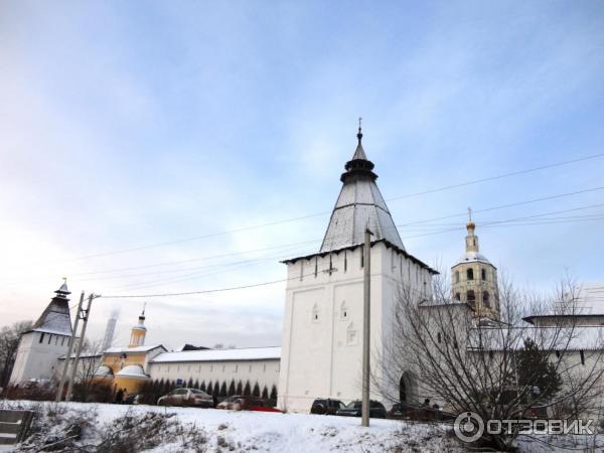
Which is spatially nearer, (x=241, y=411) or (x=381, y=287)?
(x=241, y=411)

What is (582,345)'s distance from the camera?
19250mm

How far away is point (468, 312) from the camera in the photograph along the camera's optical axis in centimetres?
1009

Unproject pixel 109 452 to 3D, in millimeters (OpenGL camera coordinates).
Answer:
(-5758, -6750, -13539)

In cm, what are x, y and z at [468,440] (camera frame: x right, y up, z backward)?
(335, -430, -910)

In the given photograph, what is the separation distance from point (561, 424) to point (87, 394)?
27163mm

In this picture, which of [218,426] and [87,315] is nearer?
[218,426]

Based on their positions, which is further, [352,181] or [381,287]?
[352,181]

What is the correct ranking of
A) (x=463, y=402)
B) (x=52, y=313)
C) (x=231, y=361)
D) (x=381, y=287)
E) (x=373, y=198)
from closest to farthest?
1. (x=463, y=402)
2. (x=381, y=287)
3. (x=373, y=198)
4. (x=231, y=361)
5. (x=52, y=313)

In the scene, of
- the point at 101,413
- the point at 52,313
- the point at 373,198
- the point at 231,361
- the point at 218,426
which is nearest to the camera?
the point at 218,426

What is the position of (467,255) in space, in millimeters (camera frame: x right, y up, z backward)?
(16895, -2927, -46250)

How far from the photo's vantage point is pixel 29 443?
51.0 ft

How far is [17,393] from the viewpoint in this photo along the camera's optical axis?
26.1 metres

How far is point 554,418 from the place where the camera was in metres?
9.03

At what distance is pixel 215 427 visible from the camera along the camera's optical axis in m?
12.8

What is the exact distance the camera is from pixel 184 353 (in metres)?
49.0

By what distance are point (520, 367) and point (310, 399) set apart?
58.1 ft

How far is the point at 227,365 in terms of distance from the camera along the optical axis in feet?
137

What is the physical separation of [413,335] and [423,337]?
485mm

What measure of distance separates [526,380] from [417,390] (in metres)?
16.3

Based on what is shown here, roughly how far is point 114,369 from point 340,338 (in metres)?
38.8

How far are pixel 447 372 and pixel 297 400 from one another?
57.1 ft

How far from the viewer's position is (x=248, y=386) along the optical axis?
38.8m
